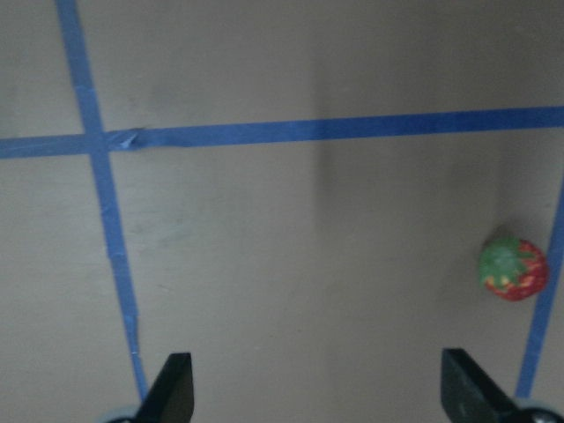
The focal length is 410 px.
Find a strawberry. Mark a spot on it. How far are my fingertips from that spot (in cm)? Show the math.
Where the fingertips would meet: pixel (314, 360), depth ≈ 16.0 cm
Strawberry: pixel (514, 268), depth ≈ 20.0 cm
Forward = object depth - fingertip depth = 20.0 - 16.0 = 4.0 cm
Right of the fingertips ≈ 10.1 cm
Down from the fingertips ≈ -3.1 cm
Distance = √(forward² + right² + down²) = √(4.0² + 10.1² + (-3.1)²) = 11.3 cm
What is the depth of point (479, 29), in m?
0.18
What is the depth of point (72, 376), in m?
0.25
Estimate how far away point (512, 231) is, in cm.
21.6
